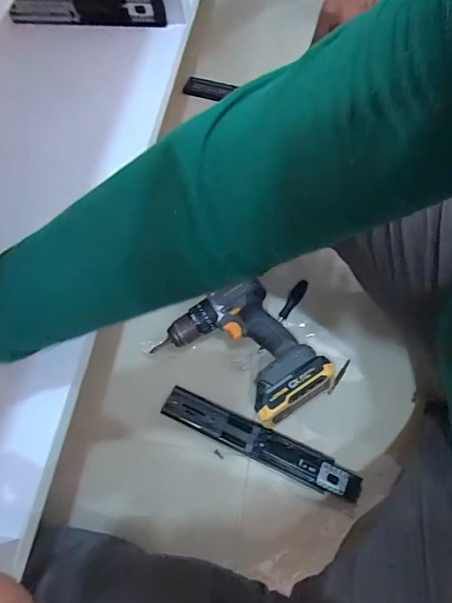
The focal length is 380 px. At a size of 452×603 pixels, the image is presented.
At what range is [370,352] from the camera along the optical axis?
21.96 inches

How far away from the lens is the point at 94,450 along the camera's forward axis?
0.545 metres

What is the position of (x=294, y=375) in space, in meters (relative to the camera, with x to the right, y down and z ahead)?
(0.089, 0.096, 0.482)

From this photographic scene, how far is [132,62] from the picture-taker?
695 millimetres

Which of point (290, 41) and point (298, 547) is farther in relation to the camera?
point (290, 41)

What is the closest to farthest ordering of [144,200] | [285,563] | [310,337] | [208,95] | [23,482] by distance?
1. [144,200]
2. [23,482]
3. [285,563]
4. [310,337]
5. [208,95]

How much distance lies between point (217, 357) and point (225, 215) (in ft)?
1.218

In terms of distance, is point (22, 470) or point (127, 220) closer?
point (127, 220)

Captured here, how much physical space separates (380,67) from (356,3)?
340mm

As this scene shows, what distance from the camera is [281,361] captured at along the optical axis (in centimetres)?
50.5

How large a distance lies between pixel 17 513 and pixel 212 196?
0.305m

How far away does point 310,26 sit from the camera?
104.6 cm

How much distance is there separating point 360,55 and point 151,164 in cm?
13.4

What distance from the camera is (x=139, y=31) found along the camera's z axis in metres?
0.625

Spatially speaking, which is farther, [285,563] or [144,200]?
[285,563]

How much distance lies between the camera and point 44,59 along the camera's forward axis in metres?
0.704

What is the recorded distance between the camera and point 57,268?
0.293 meters

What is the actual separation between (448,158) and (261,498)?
45.7cm

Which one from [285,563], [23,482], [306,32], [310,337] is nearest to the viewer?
[23,482]

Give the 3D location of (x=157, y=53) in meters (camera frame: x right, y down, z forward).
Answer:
(-0.117, -0.425, 0.670)

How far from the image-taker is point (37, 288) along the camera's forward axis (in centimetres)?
29.7

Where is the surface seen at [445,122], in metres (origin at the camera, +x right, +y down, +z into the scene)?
(0.123, -0.100, 0.208)
